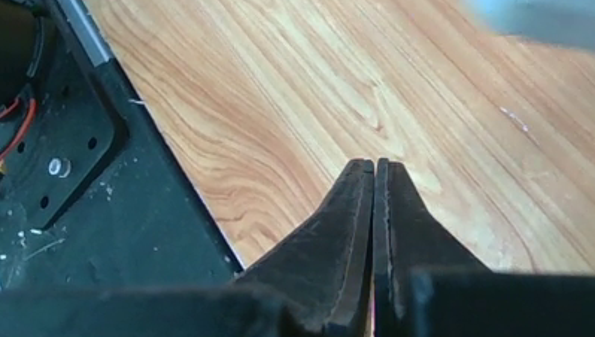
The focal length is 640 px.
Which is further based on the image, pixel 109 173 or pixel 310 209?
pixel 109 173

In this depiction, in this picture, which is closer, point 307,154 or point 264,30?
point 307,154

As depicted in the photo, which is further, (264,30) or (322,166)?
(264,30)

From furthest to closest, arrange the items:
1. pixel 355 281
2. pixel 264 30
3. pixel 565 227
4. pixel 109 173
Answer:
pixel 109 173, pixel 264 30, pixel 565 227, pixel 355 281

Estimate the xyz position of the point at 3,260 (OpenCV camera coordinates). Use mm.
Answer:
(-149, 46, 352)

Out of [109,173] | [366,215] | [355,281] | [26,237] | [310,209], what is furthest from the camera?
[26,237]

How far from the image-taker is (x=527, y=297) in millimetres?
34

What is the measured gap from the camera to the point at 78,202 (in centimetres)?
33.0

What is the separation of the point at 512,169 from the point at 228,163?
0.125m

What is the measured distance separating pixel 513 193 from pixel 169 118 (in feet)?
0.556

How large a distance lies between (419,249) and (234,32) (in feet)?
0.724

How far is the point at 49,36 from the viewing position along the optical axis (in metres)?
0.355

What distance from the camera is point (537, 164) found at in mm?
203

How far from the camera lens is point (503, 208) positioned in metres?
0.208

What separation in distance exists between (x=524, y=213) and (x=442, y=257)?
0.415ft

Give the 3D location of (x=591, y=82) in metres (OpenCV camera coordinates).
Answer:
(0.096, -0.028, 0.197)

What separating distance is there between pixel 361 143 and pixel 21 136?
204mm

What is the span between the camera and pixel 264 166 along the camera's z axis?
0.886 ft

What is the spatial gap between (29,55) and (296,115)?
0.547ft

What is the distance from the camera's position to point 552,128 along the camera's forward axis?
0.202 metres

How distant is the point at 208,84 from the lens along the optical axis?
298 mm

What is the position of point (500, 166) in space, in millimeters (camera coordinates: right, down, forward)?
(69, -1, 211)

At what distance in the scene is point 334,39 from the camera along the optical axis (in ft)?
0.855
